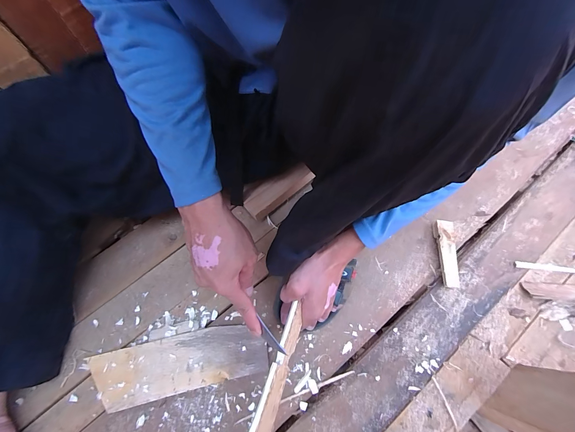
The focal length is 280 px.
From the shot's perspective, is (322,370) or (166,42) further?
(322,370)

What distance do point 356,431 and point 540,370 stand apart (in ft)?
0.95

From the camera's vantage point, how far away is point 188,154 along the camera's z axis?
292mm

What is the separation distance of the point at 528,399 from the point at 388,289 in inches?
8.78

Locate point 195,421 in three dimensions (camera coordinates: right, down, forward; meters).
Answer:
(-0.142, 0.318, 0.437)

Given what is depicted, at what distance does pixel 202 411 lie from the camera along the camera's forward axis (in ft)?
1.45

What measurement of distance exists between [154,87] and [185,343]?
0.38 m

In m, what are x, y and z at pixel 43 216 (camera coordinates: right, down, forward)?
(-0.334, 0.001, 0.387)

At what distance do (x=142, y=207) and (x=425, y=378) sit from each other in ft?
1.82

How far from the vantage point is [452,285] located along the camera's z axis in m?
0.48

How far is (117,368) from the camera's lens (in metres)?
0.45

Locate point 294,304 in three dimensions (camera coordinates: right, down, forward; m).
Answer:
(0.010, 0.120, 0.381)

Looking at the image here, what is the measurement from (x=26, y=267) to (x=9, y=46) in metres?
0.28

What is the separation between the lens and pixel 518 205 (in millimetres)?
549

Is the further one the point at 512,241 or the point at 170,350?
the point at 512,241

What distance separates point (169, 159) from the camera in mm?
294

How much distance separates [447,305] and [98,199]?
1.921ft

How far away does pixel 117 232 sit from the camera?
22.40 inches

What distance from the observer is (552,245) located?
0.52 metres

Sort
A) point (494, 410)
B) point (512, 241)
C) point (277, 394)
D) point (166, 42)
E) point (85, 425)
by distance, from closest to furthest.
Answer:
point (166, 42)
point (277, 394)
point (494, 410)
point (85, 425)
point (512, 241)

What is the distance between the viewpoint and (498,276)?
502 millimetres

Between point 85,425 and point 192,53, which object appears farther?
point 85,425

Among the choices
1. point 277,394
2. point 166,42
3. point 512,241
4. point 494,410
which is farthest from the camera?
point 512,241
